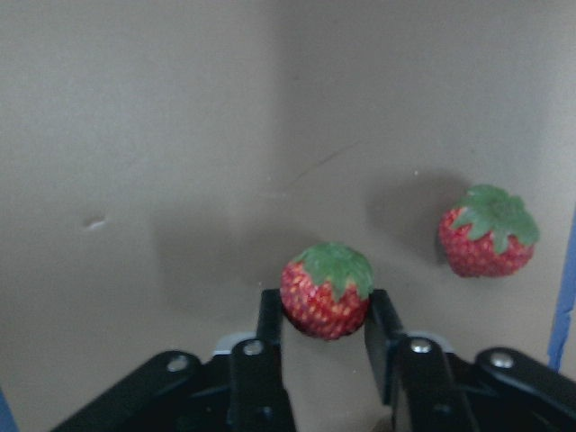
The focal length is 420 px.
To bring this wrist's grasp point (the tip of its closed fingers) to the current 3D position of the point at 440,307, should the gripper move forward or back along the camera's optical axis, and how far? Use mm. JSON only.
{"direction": "forward", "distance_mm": 20}

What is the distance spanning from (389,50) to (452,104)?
0.101 ft

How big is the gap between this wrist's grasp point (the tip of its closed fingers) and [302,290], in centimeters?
2.7

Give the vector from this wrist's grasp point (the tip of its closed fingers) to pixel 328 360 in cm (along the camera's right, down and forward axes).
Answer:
(0.3, 2.2, 1.7)

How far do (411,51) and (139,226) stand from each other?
0.349ft

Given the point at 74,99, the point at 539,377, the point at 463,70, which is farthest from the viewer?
the point at 463,70

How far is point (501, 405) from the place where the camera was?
0.097m

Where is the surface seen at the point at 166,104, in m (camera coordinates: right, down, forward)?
(-0.039, -0.033, 0.128)

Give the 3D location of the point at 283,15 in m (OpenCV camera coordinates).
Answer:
(-0.003, -0.060, 0.126)

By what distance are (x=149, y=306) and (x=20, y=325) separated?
0.043 meters

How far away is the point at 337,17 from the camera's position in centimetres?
12.9

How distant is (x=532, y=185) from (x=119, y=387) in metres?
0.160

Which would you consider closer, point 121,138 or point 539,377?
point 539,377

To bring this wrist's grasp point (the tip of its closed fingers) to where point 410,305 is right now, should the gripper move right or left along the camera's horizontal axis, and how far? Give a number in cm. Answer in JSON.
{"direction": "right", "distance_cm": 3.7}

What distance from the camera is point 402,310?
175 mm

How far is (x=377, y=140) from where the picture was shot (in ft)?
0.480

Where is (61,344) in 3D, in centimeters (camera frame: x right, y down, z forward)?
(-8.3, 4.6, 14.9)

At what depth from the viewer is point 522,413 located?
0.308ft

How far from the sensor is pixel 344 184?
0.150 metres

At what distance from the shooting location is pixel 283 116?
13.7cm

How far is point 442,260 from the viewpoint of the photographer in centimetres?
17.0

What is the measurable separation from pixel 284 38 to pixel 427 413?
10.8cm

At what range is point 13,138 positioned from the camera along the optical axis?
123 millimetres

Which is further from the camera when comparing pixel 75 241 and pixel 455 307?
pixel 455 307

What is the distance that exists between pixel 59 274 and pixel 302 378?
0.102 meters

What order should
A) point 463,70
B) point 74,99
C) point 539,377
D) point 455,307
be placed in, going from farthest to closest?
point 455,307 → point 463,70 → point 74,99 → point 539,377

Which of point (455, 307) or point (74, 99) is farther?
point (455, 307)
